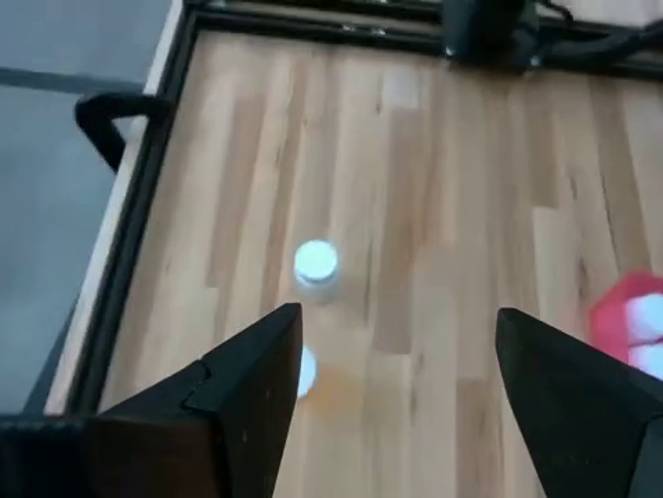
- What's the depth of the point at (479, 363) in this frame? Answer in centimeters. No need to be exact.
- Around 42cm
- Less than 300cm between the lens and the point at (13, 179)?
- Yes
- i need the depth for the point at (572, 295)
Answer in centimeters. No need to be exact.
- Around 45cm
- The point at (221, 21) — depth? Answer in centimeters. No need to be exact.
- Around 56cm
- The point at (14, 62): more than 200cm from the lens or not?
- No
- For this image, determine the depth of the point at (437, 108). Answer in centimeters. No need to be exact.
- Around 53cm
- Work out how far the point at (572, 295) is from the point at (13, 179). Answer in centimeters. No need to be exact.
- Around 156cm
